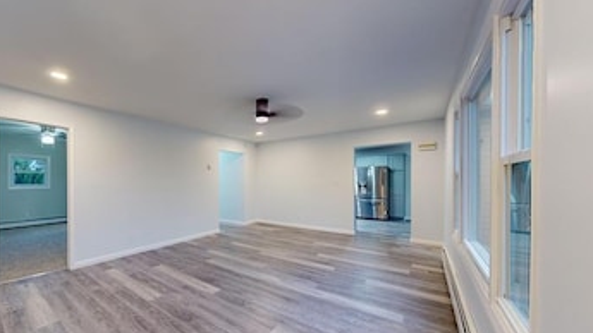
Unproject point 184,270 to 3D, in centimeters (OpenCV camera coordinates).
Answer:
(-149, 131, 337)

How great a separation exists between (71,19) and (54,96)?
1.90 meters

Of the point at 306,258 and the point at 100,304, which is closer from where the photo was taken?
the point at 100,304

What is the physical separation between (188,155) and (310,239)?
268cm

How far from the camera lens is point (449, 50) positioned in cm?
297

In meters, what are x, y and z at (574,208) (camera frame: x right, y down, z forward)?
(0.62, 0.11, 0.96)

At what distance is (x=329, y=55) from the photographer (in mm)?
2744

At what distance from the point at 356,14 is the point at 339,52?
1.75 ft

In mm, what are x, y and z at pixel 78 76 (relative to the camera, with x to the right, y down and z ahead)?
(-2219, -905, 2459)

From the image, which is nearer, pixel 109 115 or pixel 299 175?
pixel 109 115

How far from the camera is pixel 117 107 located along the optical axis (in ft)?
11.5

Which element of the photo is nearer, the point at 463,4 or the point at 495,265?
the point at 495,265

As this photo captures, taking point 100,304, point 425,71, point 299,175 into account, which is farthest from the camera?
point 299,175

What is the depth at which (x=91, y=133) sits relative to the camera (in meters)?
3.33

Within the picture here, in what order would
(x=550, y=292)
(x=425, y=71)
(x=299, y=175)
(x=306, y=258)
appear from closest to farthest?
1. (x=550, y=292)
2. (x=425, y=71)
3. (x=306, y=258)
4. (x=299, y=175)

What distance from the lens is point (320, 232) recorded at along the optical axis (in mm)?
6264

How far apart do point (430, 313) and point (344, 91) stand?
238cm

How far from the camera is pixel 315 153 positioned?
6.58 meters

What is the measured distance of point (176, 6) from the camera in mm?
1730

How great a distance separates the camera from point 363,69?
125 inches

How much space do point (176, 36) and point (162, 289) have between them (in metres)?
2.42

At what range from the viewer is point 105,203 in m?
3.48

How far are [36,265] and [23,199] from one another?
3.85 meters
